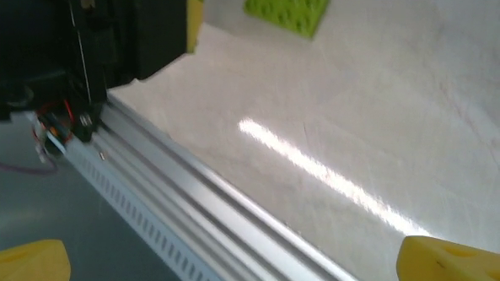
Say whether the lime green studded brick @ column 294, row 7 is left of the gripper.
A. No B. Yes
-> A
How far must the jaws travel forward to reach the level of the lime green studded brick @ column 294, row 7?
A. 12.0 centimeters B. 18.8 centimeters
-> B
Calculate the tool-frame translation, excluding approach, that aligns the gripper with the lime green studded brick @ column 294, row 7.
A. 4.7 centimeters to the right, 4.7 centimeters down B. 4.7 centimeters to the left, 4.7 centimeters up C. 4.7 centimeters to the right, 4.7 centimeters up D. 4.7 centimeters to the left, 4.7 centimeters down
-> C
